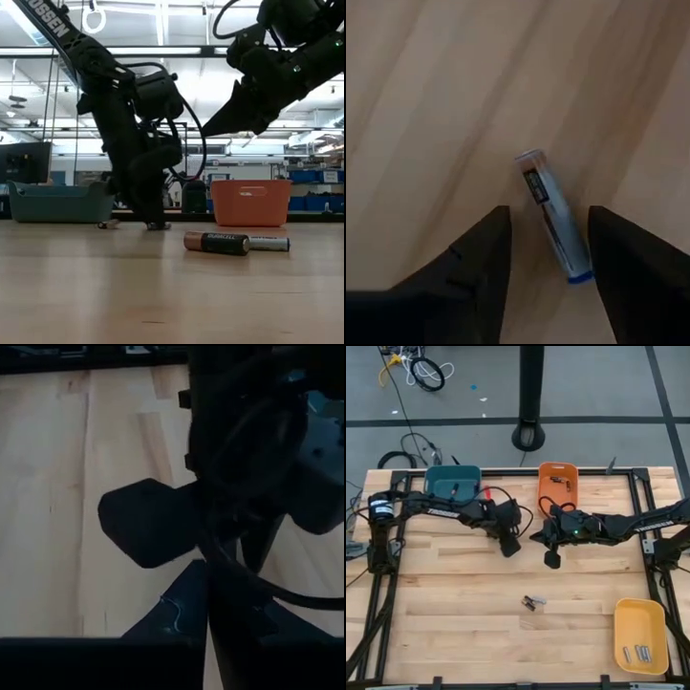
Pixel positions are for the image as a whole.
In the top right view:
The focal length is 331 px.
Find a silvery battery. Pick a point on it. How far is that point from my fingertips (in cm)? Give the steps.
Where the fingertips would meet: at (546, 221), depth ≈ 11.0 cm
Silvery battery: at (552, 215), depth ≈ 9.9 cm
Ahead = object depth - fingertip depth = 9.9 - 11.0 = -1.1 cm
Right of the fingertips ≈ 0.1 cm
Down from the fingertips ≈ -0.4 cm
Straight-line distance = √(ahead² + right² + down²) = √((-1.1)² + 0.1² + (-0.4)²) = 1.2 cm
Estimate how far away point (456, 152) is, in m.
0.101
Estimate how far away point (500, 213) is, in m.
0.098
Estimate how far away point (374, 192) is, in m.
0.098
